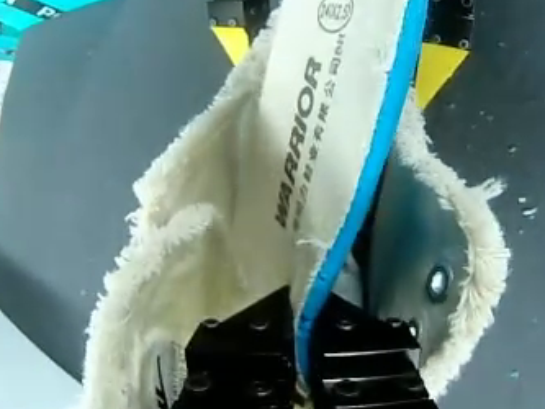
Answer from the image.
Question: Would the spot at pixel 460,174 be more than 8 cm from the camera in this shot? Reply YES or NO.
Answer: YES.

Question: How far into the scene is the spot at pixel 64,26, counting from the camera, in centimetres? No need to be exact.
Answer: 27 cm from the camera.

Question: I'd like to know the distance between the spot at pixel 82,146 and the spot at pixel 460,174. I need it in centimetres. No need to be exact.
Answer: roughly 26 cm

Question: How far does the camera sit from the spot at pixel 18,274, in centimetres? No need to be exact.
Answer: Estimated at 28 cm.

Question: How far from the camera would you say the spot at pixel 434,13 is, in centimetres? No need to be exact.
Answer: Maybe 11 cm.

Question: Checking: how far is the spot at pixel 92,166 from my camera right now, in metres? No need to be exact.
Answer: Depth: 0.24 m.

